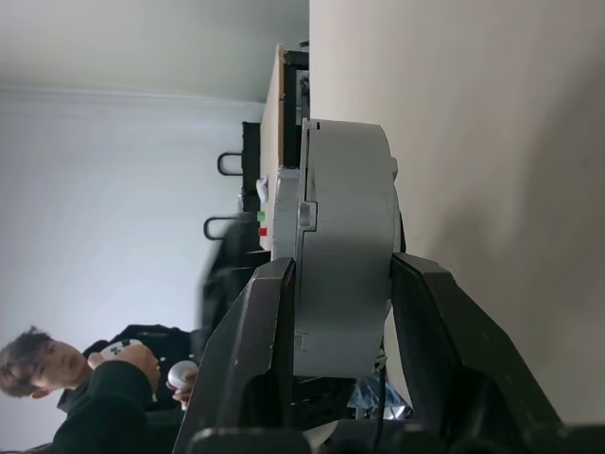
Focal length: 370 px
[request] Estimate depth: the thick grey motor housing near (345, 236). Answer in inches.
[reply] around 3.7 in
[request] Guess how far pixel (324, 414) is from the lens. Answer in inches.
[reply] around 7.7 in
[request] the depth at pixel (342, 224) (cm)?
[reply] around 9.5 cm
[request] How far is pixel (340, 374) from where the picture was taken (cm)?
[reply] around 11.2 cm
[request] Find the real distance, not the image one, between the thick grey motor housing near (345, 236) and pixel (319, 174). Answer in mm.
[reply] around 19 mm
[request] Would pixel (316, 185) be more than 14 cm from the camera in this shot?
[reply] nope
